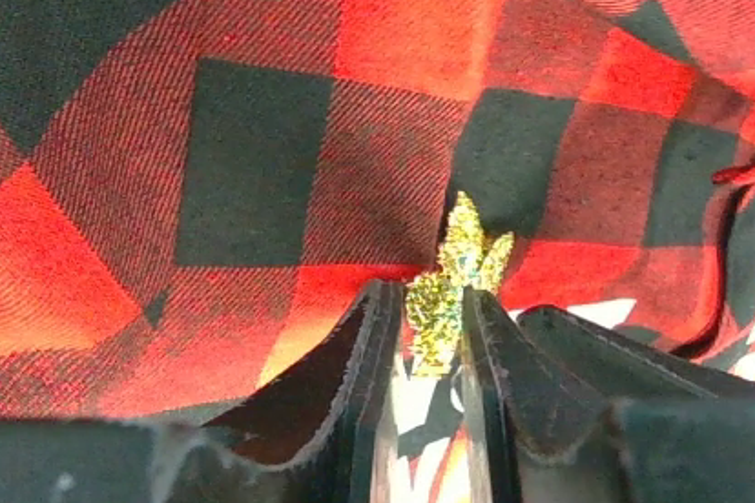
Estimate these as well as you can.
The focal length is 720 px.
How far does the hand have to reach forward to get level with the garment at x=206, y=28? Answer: 1.1 cm.
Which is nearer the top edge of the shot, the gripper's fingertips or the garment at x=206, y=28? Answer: The garment at x=206, y=28.
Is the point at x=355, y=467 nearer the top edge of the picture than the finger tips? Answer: No.
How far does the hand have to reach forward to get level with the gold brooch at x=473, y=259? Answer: 1.0 cm.
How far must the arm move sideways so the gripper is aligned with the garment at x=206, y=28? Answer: 3.3 cm left.
